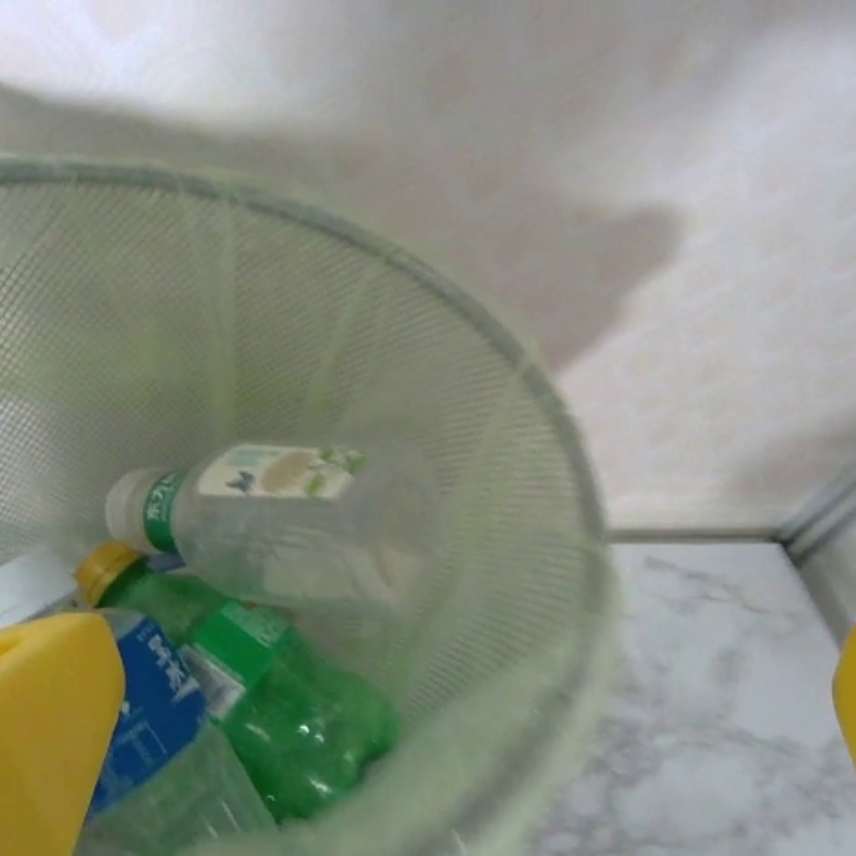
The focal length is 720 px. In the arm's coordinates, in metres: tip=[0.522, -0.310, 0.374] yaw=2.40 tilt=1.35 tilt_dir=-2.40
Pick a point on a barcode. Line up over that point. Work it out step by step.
Barcode: at (223, 688)
Where the gripper would land: (335, 841)
Offset right in the image ≈ -0.029 m
Offset up in the image ≈ 0.093 m
Image right, in the arm's axes = (cos(yaw), sin(yaw)) = (cos(2.40), sin(2.40)) = (-0.737, 0.675)
Image up, in the arm's axes = (-sin(yaw), cos(yaw)) = (-0.675, -0.737)
Move = offset right * image right + offset up * image up = -0.029 * (-0.737, 0.675) + 0.093 * (-0.675, -0.737) = (-0.041, -0.088) m
Goal = tip + move = (0.522, -0.310) + (-0.041, -0.088) = (0.481, -0.398) m
Distance to move = sqrt((-0.041)^2 + (-0.088)^2) = 0.097 m
Lined up already (within 0.02 m)? 0.097 >= 0.02, so no
